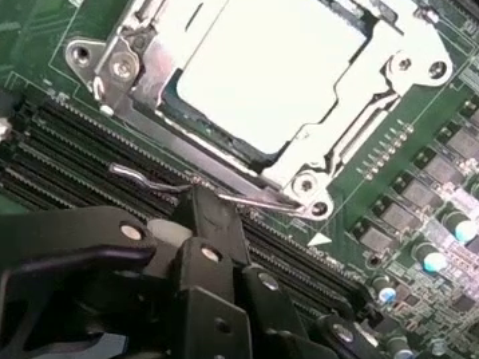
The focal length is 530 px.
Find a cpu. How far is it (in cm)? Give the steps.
Position in the image: (277, 54)
Opposite edges: (212, 25), (332, 104)
Apparent size = √((332 − 212)² + (104 − 25)²) = 144 px
Actual size ≈ 4.5 cm
Distance from the camera = focal length × actual size / apparent size = 530 × 4.5 / 144 = 16.6 cm
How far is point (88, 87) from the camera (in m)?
0.17
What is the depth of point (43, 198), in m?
0.18
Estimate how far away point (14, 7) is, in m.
0.16
